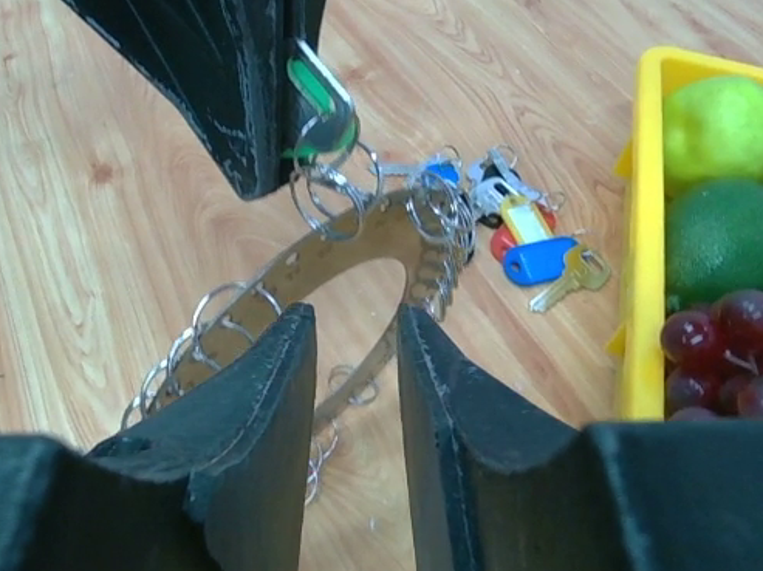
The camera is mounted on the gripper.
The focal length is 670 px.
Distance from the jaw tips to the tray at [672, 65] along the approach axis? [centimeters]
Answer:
about 23.7 centimeters
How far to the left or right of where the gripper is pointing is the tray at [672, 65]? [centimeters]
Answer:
right: 18.1 centimeters
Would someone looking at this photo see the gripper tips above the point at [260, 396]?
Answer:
yes
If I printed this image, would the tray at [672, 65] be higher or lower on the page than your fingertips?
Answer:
higher
